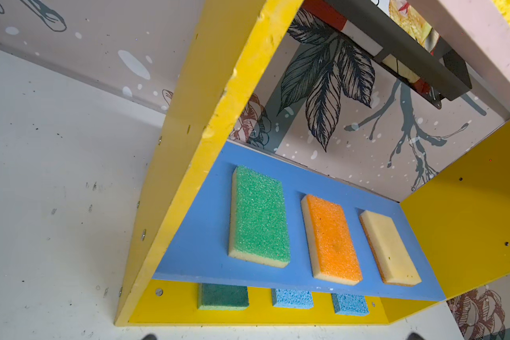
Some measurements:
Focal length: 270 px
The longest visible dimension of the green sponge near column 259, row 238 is eleven centimetres.
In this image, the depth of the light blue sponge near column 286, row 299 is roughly forty-four centimetres.
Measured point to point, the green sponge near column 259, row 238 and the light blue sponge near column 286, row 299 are nineteen centimetres apart.
